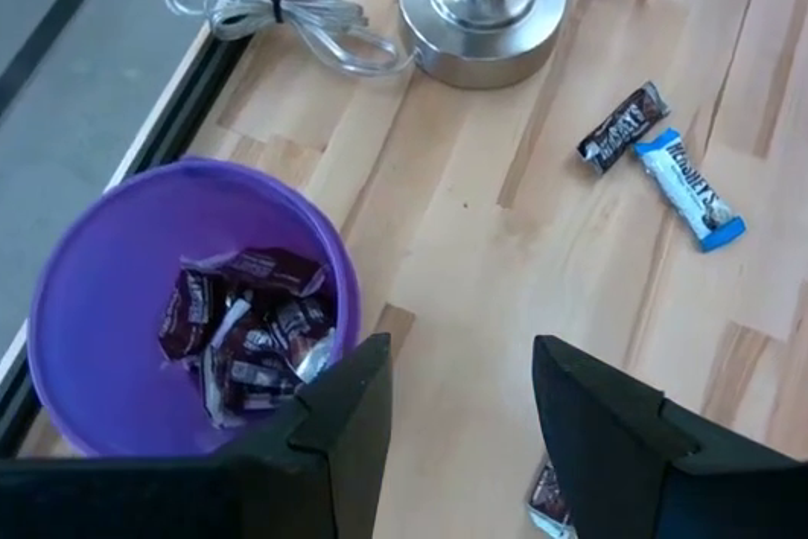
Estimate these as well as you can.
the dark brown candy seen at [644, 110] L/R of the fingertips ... right
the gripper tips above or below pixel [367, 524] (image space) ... above
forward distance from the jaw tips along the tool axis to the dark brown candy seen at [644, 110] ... 28 centimeters
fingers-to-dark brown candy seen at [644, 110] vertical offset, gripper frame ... up by 4 centimeters
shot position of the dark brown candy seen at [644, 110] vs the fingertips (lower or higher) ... higher
